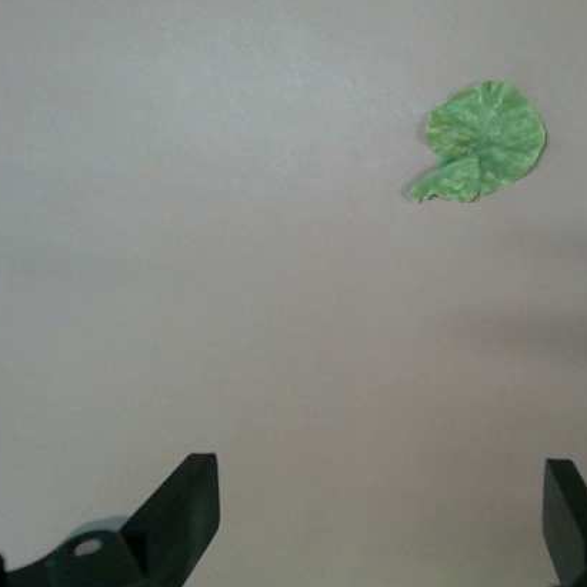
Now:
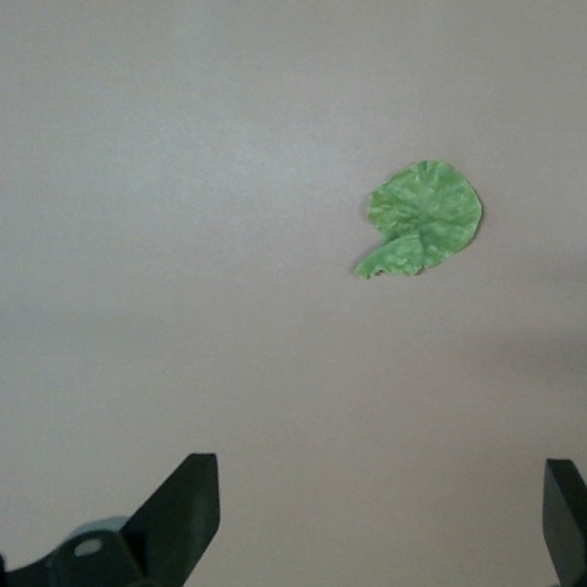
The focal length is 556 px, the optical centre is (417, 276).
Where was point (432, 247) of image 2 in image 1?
[489, 174]
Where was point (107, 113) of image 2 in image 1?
[156, 9]
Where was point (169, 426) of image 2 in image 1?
[208, 340]
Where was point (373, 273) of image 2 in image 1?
[426, 197]
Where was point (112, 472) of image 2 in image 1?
[149, 381]
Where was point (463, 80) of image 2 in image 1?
out of view
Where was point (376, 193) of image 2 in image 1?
[435, 113]
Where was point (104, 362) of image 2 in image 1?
[145, 271]
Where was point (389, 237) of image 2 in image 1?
[445, 160]
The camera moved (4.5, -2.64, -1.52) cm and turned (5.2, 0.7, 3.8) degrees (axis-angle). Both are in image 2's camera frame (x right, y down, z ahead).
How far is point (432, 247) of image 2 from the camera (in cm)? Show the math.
Match in image 1: (489, 174)
Lens distortion: small
Without the rotation = (489, 174) rotated by (-5.2, -0.7, -3.8) degrees = (476, 221)
Shift in x = 476 − 432 = 44 px
Pixels from centre = 476 − 417 = 59 px
Depth = (focal length × move right − pixels from centre × move ahead) / shift = (556 × 4.5 − 59 × (-1.52)) / 44 = (2502 − (-89.68)) / 44 = 2591.68 / 44 = 58.9 cm
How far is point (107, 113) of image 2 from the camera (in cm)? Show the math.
Match in image 1: (156, 9)
Lens distortion: small
Without the rotation = (156, 9) rotated by (-5.2, -0.7, -3.8) degrees = (142, 85)
Shift in x = 142 − 107 = 35 px
Pixels from centre = 142 − 417 = -275 px
Depth = (focal length × move right − pixels from centre × move ahead) / shift = (556 × 4.5 − (-275) × (-1.52)) / 35 = (2502 − 418) / 35 = 2084 / 35 = 59.5 cm
